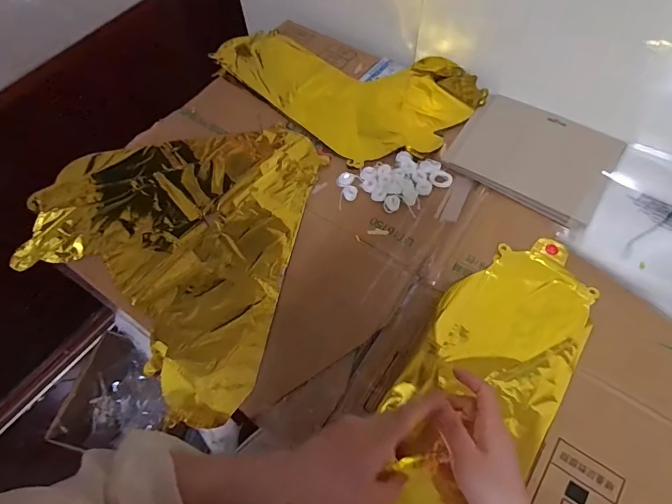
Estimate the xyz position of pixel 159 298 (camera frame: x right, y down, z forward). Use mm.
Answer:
(-223, 58, 520)

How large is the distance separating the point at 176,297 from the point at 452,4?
562mm

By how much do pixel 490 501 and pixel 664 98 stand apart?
575 mm

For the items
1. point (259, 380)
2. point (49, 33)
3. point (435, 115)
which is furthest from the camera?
point (49, 33)

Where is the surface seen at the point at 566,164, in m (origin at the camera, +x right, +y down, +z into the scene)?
(0.317, -0.120, 0.579)

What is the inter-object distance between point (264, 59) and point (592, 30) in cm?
50.3

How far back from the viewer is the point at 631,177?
63.6cm

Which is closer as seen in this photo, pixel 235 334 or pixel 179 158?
pixel 235 334

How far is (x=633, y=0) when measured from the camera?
53.9cm

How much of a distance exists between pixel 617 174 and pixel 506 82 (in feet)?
0.726

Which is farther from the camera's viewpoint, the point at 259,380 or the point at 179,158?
the point at 179,158

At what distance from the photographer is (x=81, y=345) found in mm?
1322

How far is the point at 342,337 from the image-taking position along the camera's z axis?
1.604ft

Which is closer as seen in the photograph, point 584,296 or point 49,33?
point 584,296

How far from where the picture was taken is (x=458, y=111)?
64.0cm

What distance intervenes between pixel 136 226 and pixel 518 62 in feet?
1.997

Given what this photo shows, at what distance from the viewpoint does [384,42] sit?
0.788 metres

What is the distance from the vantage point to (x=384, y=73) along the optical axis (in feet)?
2.311

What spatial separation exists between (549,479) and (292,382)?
0.277 m

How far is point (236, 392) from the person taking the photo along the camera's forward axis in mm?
464

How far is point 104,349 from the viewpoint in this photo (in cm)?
97.6

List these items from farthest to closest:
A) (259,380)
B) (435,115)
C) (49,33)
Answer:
(49,33) > (435,115) > (259,380)

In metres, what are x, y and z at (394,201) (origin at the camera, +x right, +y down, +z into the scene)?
(0.079, -0.069, 0.566)
